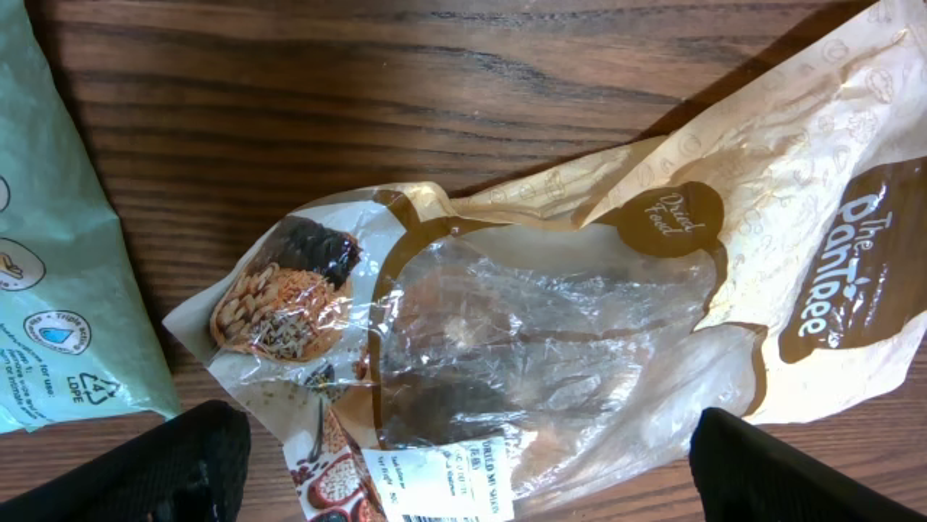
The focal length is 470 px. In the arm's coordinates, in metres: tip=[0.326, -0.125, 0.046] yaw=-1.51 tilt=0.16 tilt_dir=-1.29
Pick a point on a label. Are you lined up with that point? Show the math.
Label: at (442, 483)
Where the gripper would land: (448, 366)
Error right in the picture ≈ -0.002 m
Error up in the picture ≈ -0.037 m
Picture right, in the arm's axes = (cos(yaw), sin(yaw)) = (cos(-1.51), sin(-1.51)) = (0.061, -0.998)
Picture up, in the arm's axes = (-sin(yaw), cos(yaw)) = (0.998, 0.061)
Move = error right * picture right + error up * picture up = -0.002 * (0.061, -0.998) + (-0.037) * (0.998, 0.061) = (-0.037, 0.000) m
Goal = tip + move = (0.326, -0.125) + (-0.037, 0.000) = (0.289, -0.125) m
Length of the move = sqrt((-0.037)^2 + 0.000^2) = 0.037 m
Lined up (within 0.02 m)? 0.037 >= 0.02, so no
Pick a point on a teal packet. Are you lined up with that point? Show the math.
Teal packet: at (81, 357)
Where the gripper would land: (448, 366)
Error right in the picture ≈ -0.086 m
Error up in the picture ≈ 0.003 m
Picture right, in the arm's axes = (cos(yaw), sin(yaw)) = (cos(-1.51), sin(-1.51)) = (0.061, -0.998)
Picture up, in the arm's axes = (-sin(yaw), cos(yaw)) = (0.998, 0.061)
Move = error right * picture right + error up * picture up = -0.086 * (0.061, -0.998) + 0.003 * (0.998, 0.061) = (-0.002, 0.086) m
Goal = tip + move = (0.326, -0.125) + (-0.002, 0.086) = (0.324, -0.039) m
Length of the move = sqrt((-0.002)^2 + 0.086^2) = 0.086 m
Lined up (within 0.02 m)? 0.086 >= 0.02, so no
